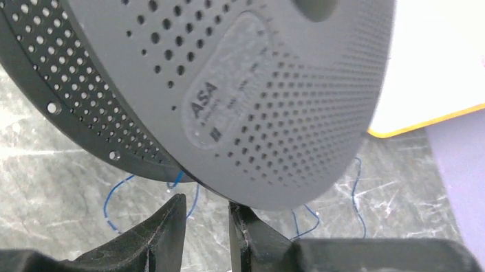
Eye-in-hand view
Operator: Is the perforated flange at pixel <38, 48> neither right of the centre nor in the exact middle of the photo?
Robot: Yes.
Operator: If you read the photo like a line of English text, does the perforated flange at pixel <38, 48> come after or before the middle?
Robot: Before.
